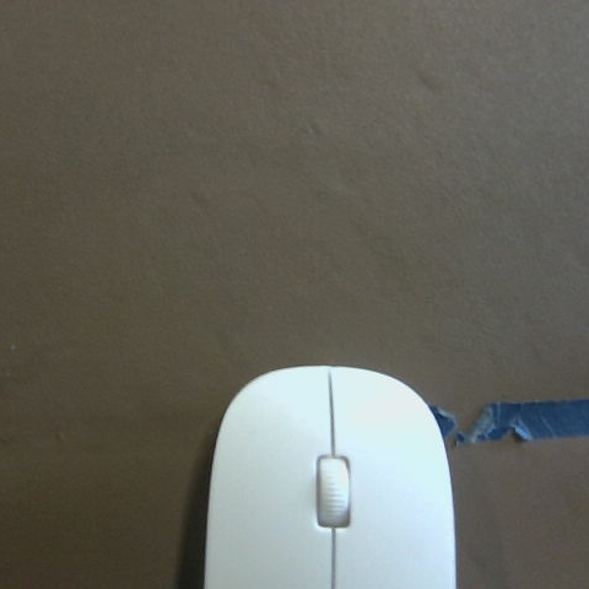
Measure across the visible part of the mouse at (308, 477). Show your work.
Actual size ≈ 5.4 cm
Opposite edges: (211, 477), (449, 477)
Size in pixels = 449 - 211 = 238 px
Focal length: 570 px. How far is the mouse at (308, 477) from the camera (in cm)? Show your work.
Distance from the camera = focal length × actual size / size in pixels = 570 × 5.4 / 238 = 12.9 cm
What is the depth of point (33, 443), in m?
0.148
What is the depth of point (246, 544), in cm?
12.7
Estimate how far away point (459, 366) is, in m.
0.148
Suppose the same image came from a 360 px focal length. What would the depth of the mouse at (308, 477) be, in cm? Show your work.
Distance from the camera = focal length × actual size / size in pixels = 360 × 5.4 / 238 = 8.2 cm
